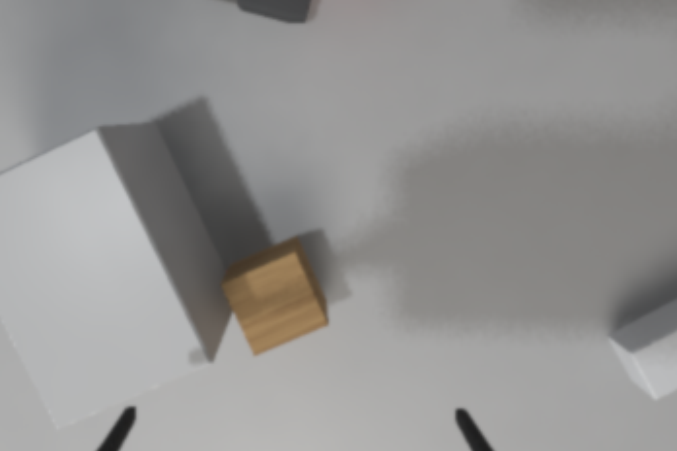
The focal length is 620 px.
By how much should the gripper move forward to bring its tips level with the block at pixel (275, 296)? 0.066 metres
